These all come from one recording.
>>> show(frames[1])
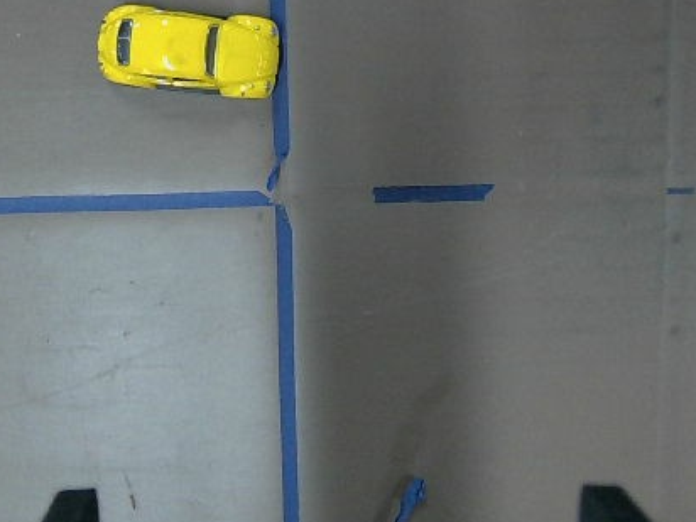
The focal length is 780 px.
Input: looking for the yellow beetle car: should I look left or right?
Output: left
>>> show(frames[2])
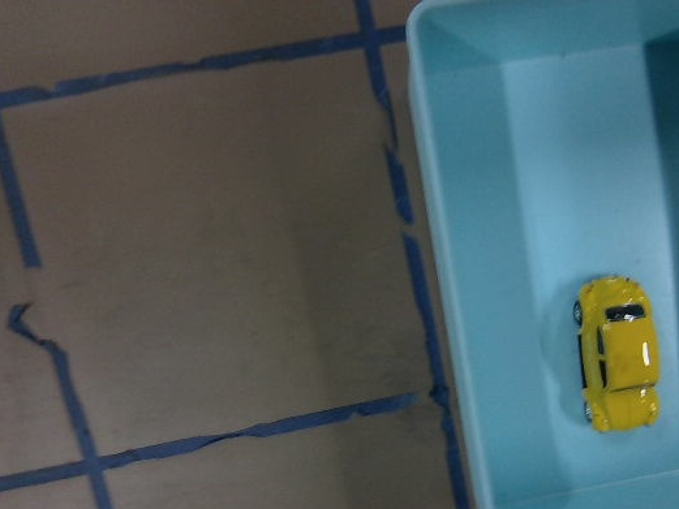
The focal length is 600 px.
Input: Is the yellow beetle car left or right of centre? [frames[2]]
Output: right
